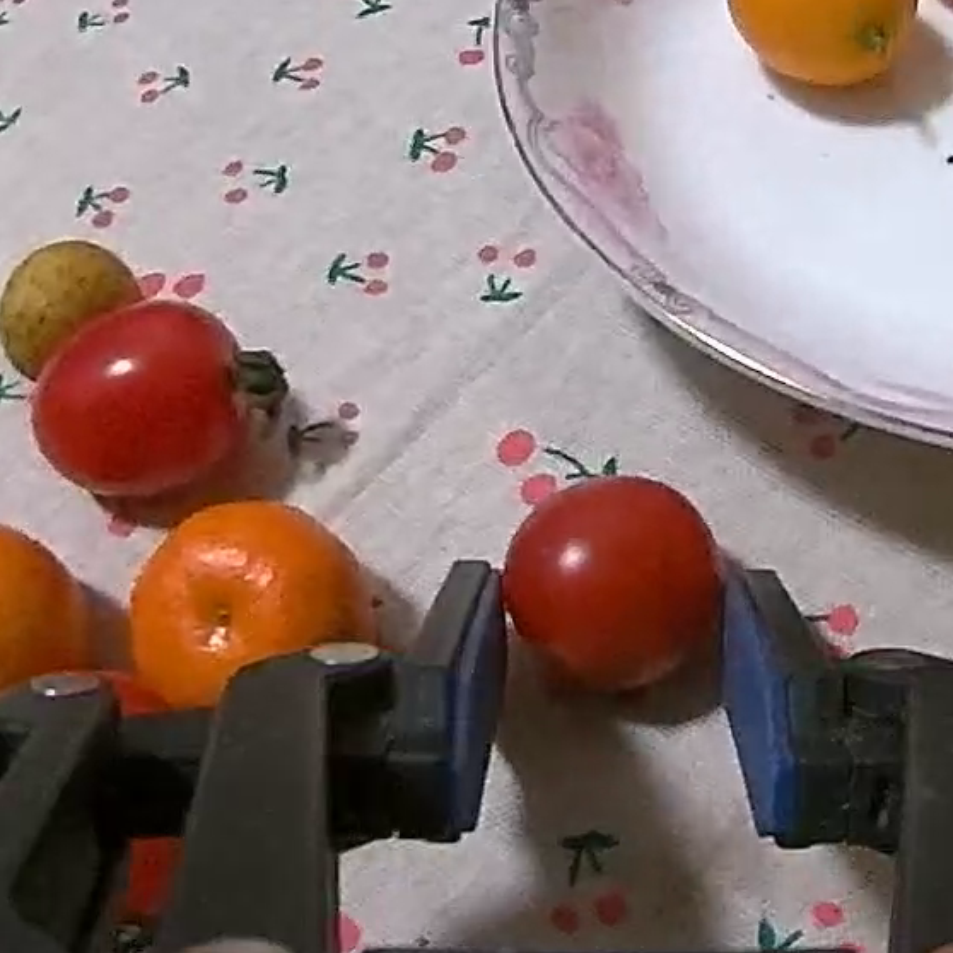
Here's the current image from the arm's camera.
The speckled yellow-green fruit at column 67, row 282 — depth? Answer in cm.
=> 20
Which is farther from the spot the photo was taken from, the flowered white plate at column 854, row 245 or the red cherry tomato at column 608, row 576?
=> flowered white plate
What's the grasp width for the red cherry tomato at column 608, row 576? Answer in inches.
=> 1
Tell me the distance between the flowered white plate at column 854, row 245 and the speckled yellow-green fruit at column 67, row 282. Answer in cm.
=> 13
